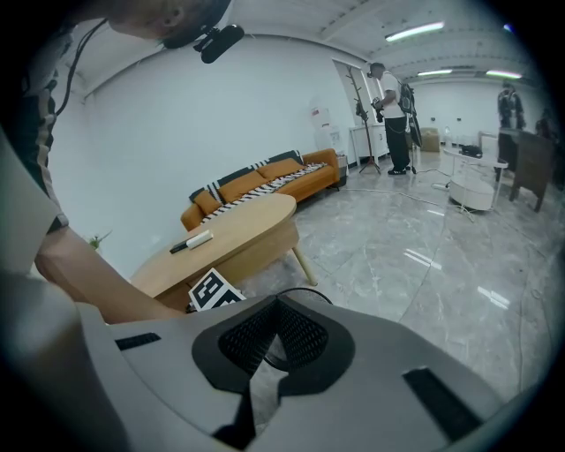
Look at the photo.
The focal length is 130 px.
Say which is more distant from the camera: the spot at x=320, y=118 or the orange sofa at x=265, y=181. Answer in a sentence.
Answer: Between the spot at x=320, y=118 and the orange sofa at x=265, y=181, the one lying at greater depth is the spot at x=320, y=118.
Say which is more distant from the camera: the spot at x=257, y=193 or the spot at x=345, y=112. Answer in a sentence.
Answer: Between the spot at x=257, y=193 and the spot at x=345, y=112, the one lying at greater depth is the spot at x=345, y=112.
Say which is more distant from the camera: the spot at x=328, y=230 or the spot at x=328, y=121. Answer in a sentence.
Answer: Between the spot at x=328, y=230 and the spot at x=328, y=121, the one lying at greater depth is the spot at x=328, y=121.
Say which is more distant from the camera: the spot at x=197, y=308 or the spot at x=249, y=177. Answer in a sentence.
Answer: Between the spot at x=197, y=308 and the spot at x=249, y=177, the one lying at greater depth is the spot at x=249, y=177.
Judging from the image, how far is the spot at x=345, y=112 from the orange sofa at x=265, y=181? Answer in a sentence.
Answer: The orange sofa at x=265, y=181 lies at a distance from the spot at x=345, y=112 of about 235 cm.
